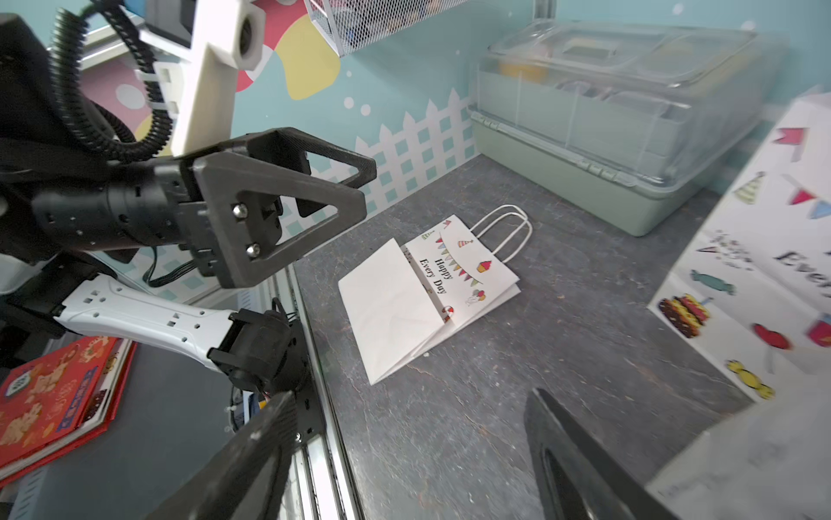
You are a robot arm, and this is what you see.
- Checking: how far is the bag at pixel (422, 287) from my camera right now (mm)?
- 478 mm
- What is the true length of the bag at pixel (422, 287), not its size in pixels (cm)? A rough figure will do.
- 38 cm
